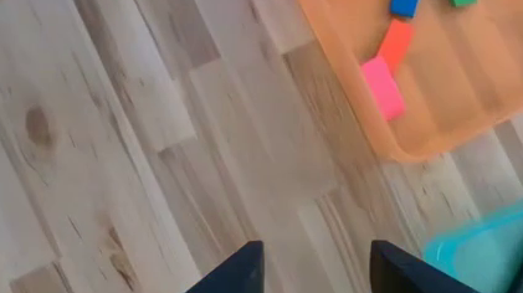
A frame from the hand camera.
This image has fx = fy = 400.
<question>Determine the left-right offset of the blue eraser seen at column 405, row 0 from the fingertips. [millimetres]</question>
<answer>It comes to 88mm right.</answer>
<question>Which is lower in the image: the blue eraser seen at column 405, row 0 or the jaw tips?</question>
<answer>In the image, the jaw tips appear lower than the blue eraser seen at column 405, row 0.</answer>
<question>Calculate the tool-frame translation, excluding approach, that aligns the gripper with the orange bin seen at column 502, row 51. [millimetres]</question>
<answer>Shift 175mm right and 45mm up.</answer>
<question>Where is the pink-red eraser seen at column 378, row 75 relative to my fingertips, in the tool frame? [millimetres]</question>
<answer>Move 63mm right, 28mm up and 233mm forward.</answer>
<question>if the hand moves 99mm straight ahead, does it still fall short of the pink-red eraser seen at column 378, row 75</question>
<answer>yes</answer>
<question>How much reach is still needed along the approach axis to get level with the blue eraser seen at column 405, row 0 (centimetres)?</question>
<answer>Around 26.7cm forward.</answer>
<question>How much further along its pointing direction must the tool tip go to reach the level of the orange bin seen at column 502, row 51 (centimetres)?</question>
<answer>26.5cm in the pointing direction.</answer>
